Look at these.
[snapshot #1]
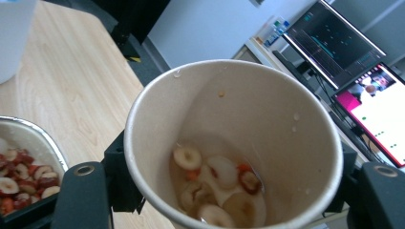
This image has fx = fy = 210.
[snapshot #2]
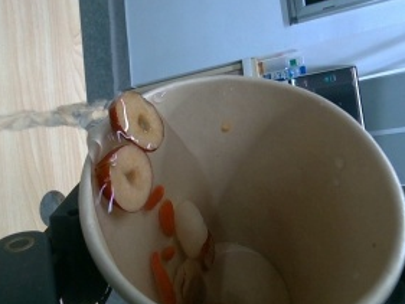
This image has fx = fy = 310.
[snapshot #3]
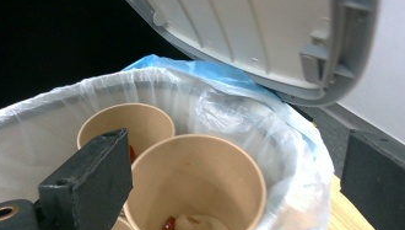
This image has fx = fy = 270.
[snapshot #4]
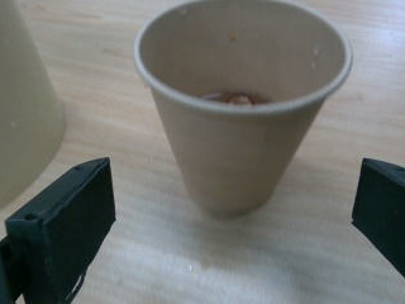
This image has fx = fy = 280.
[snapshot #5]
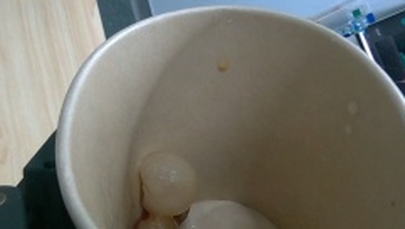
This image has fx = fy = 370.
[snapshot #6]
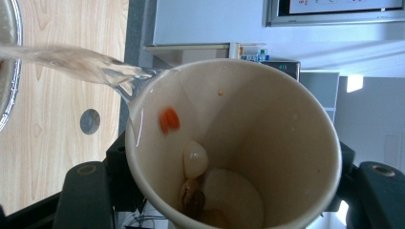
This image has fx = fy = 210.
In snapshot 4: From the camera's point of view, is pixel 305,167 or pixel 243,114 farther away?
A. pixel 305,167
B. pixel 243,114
A. pixel 305,167
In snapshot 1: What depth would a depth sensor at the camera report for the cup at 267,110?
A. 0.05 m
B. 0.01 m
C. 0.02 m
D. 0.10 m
D. 0.10 m
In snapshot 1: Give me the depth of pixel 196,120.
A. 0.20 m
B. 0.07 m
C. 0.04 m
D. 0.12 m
D. 0.12 m
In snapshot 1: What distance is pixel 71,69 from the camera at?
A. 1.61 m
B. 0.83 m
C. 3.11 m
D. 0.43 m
D. 0.43 m
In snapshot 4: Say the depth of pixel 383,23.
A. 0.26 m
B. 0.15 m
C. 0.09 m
A. 0.26 m
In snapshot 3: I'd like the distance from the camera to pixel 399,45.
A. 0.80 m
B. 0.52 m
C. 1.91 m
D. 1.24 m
D. 1.24 m
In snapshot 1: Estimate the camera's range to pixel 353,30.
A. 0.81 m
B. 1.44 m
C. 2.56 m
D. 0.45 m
B. 1.44 m
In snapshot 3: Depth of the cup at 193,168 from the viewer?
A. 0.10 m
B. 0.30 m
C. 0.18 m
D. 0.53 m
C. 0.18 m
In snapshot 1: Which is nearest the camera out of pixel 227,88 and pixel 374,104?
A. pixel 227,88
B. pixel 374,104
A. pixel 227,88
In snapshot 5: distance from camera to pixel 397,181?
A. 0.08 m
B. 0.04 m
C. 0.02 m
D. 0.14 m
A. 0.08 m
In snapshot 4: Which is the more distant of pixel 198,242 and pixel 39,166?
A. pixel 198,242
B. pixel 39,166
B. pixel 39,166
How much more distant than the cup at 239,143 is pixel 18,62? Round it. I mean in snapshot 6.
0.03 m.
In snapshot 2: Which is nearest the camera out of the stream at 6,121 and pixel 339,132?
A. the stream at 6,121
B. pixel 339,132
B. pixel 339,132
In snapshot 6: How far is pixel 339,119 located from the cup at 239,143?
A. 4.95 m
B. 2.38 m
B. 2.38 m
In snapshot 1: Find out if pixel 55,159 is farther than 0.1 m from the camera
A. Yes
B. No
A. Yes
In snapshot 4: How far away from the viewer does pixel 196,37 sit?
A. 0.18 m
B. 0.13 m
B. 0.13 m
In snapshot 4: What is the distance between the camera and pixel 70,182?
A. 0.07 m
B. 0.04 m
A. 0.07 m
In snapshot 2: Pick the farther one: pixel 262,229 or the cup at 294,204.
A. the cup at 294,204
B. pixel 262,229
B. pixel 262,229
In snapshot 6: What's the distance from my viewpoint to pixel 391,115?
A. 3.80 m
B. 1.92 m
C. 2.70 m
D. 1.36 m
B. 1.92 m
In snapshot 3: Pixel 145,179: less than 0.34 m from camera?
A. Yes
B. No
A. Yes
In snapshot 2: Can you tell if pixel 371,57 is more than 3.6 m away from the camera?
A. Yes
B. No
B. No
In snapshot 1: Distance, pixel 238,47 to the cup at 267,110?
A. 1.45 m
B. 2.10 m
A. 1.45 m
